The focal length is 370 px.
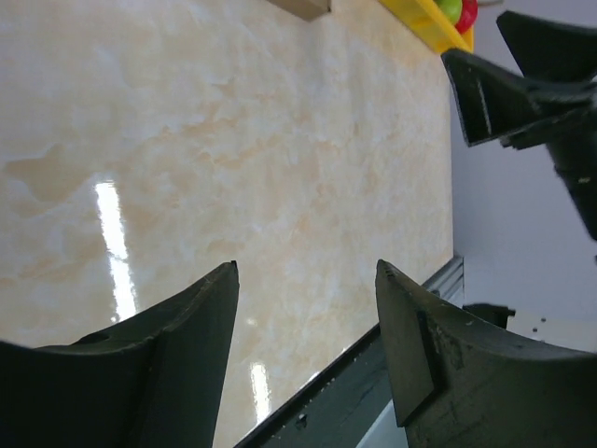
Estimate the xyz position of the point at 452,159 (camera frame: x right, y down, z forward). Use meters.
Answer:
(0.348, -0.152, 0.845)

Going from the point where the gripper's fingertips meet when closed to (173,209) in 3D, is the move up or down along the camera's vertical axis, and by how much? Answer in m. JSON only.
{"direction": "up", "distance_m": 0.030}

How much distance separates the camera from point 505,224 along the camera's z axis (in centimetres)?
82.3

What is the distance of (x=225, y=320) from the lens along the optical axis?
126 millimetres

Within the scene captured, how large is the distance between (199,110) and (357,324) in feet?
1.115

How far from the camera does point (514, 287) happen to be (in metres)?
0.847

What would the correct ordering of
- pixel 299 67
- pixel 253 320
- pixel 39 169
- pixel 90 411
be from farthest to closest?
1. pixel 299 67
2. pixel 253 320
3. pixel 39 169
4. pixel 90 411

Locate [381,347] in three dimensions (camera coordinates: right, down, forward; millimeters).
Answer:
(116, 183, 541)

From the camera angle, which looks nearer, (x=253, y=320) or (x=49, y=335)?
(x=49, y=335)

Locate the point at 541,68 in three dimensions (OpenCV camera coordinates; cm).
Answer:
(21.2, -13.9, 32.0)

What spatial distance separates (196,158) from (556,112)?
253 mm

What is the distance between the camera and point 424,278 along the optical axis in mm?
694

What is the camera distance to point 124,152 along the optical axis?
0.763ft

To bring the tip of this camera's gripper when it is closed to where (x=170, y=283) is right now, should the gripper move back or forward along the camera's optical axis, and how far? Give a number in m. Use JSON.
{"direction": "forward", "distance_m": 0.113}

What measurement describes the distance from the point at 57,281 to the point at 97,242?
3.0cm

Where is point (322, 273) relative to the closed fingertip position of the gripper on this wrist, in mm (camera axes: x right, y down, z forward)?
(21, 36, 268)

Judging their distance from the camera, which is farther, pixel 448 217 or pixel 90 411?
pixel 448 217

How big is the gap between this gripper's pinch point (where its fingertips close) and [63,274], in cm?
15.0

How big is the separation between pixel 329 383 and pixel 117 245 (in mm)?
307

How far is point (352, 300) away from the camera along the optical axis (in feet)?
1.552

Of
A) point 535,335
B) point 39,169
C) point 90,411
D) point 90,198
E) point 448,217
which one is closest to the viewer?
point 90,411

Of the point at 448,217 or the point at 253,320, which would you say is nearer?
the point at 253,320

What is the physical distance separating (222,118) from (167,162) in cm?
6.5

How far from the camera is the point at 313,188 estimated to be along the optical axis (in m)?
0.398

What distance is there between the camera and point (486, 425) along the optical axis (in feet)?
0.203

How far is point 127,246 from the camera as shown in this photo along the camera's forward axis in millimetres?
236

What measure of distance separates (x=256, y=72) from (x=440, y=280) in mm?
603
